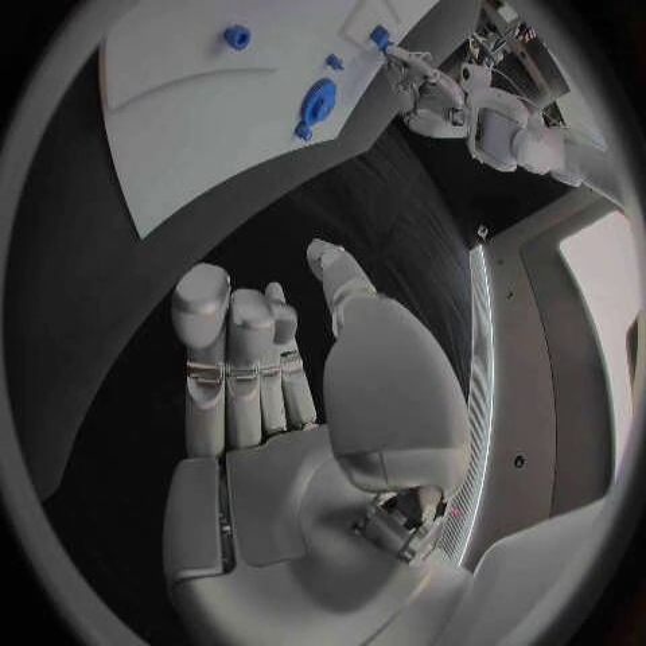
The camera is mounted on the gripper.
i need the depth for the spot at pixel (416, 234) about 139.4 centimeters
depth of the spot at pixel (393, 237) about 119.6 centimeters
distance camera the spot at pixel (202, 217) about 20.1 centimeters
